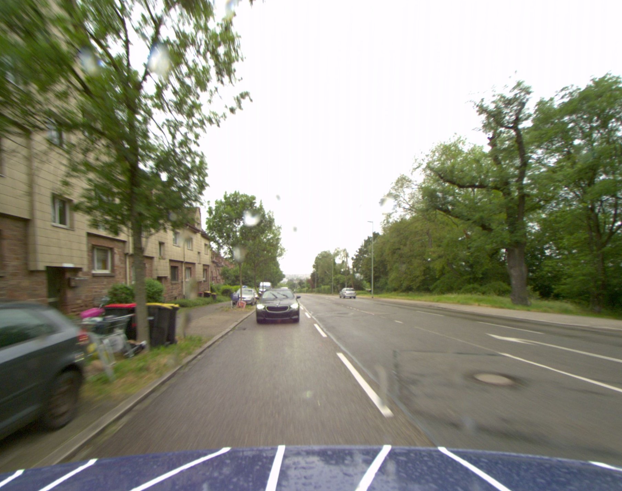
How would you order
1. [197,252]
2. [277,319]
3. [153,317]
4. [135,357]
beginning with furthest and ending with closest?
[197,252], [277,319], [153,317], [135,357]

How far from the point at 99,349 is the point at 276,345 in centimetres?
430

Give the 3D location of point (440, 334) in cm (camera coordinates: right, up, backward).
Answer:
(382, -270, -950)

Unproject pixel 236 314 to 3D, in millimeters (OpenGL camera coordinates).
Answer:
(-4493, -4071, -17803)

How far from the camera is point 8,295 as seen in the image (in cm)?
818

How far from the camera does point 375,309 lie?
64.0 ft

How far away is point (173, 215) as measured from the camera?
6406mm

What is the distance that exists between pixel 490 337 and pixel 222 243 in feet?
55.8

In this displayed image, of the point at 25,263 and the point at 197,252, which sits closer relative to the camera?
the point at 25,263

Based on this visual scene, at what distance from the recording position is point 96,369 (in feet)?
14.2

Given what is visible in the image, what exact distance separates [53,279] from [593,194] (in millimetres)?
35113

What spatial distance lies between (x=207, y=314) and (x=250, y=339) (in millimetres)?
8135

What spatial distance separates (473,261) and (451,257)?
528 centimetres

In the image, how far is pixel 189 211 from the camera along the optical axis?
741 centimetres

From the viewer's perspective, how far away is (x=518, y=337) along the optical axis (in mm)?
9123

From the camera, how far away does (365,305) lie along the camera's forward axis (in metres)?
23.3

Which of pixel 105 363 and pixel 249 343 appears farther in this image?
pixel 249 343

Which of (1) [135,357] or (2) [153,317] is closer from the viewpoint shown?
(1) [135,357]

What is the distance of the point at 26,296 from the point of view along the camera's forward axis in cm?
882

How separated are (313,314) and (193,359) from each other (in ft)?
33.9

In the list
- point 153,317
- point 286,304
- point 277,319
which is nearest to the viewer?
point 153,317

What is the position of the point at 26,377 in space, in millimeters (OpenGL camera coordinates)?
(-2662, -1218, -2533)

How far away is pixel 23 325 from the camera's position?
2.83 metres
